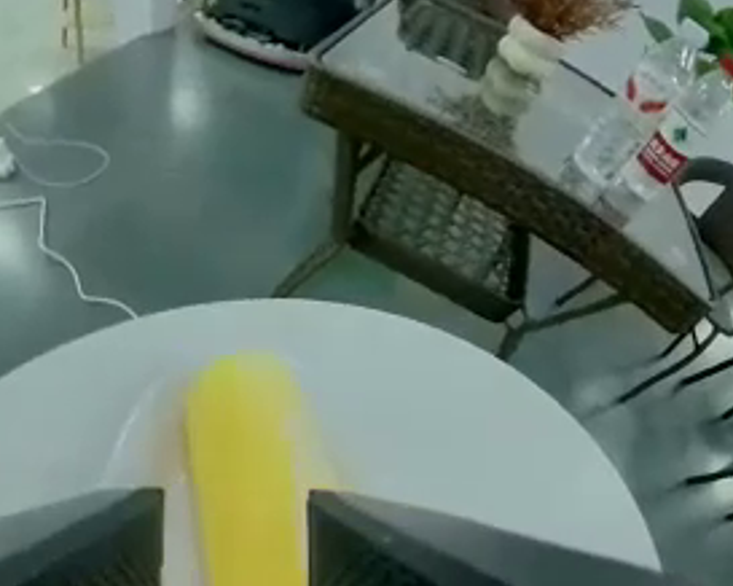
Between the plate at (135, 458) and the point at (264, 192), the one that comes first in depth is the plate at (135, 458).
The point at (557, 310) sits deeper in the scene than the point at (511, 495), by 47.1 in.
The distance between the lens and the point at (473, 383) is 10.2 in.
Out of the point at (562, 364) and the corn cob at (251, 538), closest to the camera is the corn cob at (251, 538).
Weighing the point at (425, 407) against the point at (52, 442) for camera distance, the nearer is the point at (52, 442).
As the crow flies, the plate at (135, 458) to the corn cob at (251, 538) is 2.5 in.
